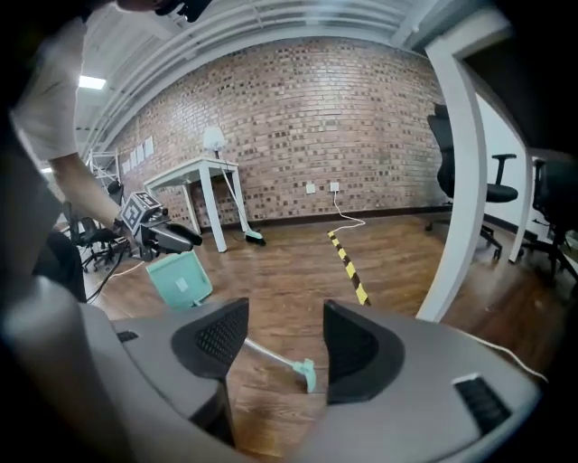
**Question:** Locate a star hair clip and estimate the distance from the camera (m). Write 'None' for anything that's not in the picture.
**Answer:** None

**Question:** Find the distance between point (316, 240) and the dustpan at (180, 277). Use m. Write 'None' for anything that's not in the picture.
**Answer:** 0.881 meters

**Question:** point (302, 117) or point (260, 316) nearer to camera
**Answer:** Point (260, 316)

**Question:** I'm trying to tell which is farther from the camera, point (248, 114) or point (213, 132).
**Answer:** Point (248, 114)

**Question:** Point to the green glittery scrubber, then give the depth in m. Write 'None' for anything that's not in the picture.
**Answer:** None

